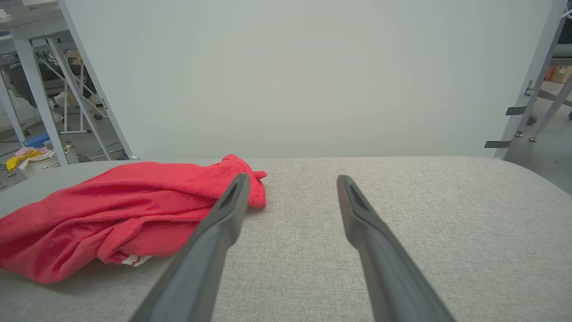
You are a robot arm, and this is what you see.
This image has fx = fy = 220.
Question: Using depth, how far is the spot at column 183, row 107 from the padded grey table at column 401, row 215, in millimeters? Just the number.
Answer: 649

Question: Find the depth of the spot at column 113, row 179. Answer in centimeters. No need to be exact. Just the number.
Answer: 24

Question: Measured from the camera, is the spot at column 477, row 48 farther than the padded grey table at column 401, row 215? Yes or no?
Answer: Yes

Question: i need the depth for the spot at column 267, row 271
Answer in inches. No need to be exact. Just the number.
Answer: 9

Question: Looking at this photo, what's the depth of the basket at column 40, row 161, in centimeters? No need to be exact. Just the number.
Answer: 113

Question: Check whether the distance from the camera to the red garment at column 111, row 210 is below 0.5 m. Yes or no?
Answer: Yes

